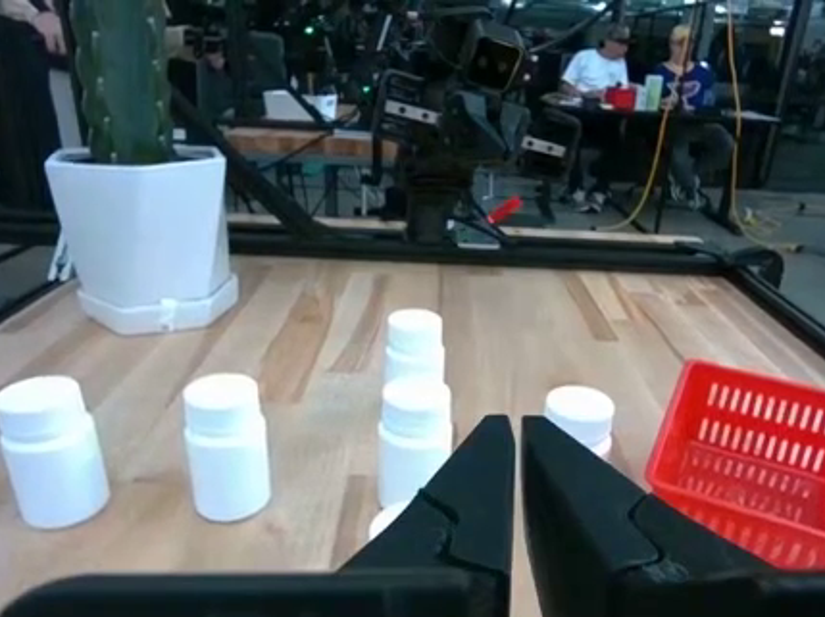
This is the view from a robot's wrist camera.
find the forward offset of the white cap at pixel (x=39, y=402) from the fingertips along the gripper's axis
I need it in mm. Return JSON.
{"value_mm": 170}
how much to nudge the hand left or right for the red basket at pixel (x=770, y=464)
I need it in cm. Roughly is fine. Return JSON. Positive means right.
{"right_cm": 18}
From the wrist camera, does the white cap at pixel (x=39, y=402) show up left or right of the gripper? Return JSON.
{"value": "left"}
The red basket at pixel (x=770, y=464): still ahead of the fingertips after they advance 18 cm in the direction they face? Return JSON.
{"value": true}
